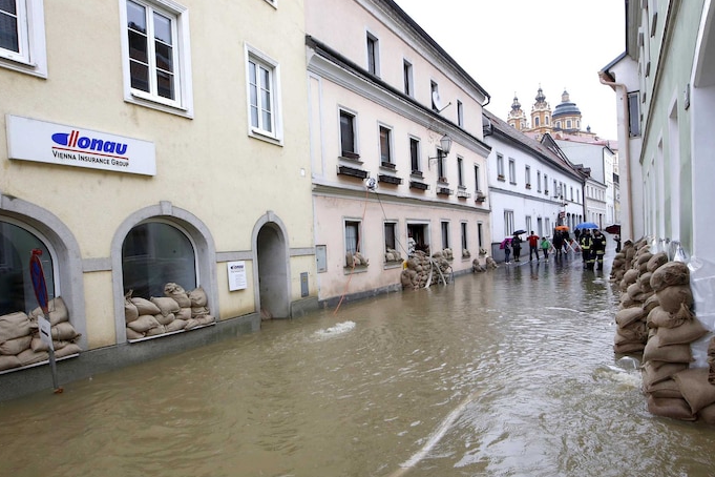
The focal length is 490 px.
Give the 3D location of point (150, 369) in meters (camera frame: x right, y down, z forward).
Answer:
(-2.87, 1.82, 6.80)

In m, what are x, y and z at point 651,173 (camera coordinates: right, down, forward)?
(7.44, -1.63, 12.17)

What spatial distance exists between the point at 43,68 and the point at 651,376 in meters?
7.49

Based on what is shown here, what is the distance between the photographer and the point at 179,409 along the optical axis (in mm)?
5048

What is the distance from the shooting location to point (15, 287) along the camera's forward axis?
20.0ft

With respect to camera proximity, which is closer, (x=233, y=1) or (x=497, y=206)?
(x=233, y=1)

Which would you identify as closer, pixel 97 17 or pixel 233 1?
pixel 97 17

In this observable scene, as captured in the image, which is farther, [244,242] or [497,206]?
[497,206]

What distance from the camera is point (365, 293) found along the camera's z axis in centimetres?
1412

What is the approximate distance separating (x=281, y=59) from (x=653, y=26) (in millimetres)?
7421

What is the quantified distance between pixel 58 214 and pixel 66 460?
349 centimetres

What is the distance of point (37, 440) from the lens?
436cm

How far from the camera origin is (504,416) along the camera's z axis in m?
4.30

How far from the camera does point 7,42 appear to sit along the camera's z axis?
5.93 meters

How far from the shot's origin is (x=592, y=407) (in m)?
4.39

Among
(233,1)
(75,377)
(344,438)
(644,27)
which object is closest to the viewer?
(344,438)

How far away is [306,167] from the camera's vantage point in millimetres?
11776

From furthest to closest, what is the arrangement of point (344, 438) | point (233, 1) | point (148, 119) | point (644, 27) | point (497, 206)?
point (497, 206), point (644, 27), point (233, 1), point (148, 119), point (344, 438)

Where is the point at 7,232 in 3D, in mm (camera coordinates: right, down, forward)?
(-4225, -66, 6002)

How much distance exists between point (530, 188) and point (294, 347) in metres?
28.9

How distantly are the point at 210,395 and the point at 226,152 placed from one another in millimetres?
4982

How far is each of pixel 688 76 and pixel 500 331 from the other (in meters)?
4.85

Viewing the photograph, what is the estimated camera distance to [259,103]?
33.7 ft
